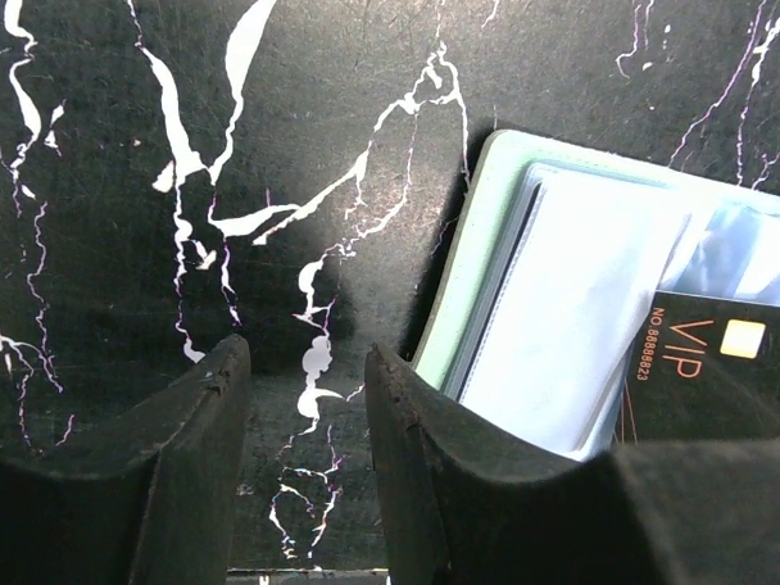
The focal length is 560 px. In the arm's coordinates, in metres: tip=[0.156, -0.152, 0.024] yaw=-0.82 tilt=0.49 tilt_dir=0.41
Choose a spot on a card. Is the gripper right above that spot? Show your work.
Card: at (744, 370)
Going straight down, the gripper lands at: (299, 331)
Gap right in the image ~ 0.127 m
Gap up in the image ~ -0.012 m
Image right, in the arm's axes = (cos(yaw), sin(yaw)) = (cos(-0.82), sin(-0.82)) = (0.682, -0.731)
Image up, in the arm's axes = (-sin(yaw), cos(yaw)) = (0.731, 0.682)
Move = gap right * image right + gap up * image up = 0.127 * (0.682, -0.731) + (-0.012) * (0.731, 0.682) = (0.078, -0.101) m
Goal = tip + move = (0.156, -0.152) + (0.078, -0.101) = (0.234, -0.253) m
Distance to move = sqrt(0.078**2 + (-0.101)**2) = 0.128 m
Lined up (within 0.02 m)? 0.128 >= 0.02, so no
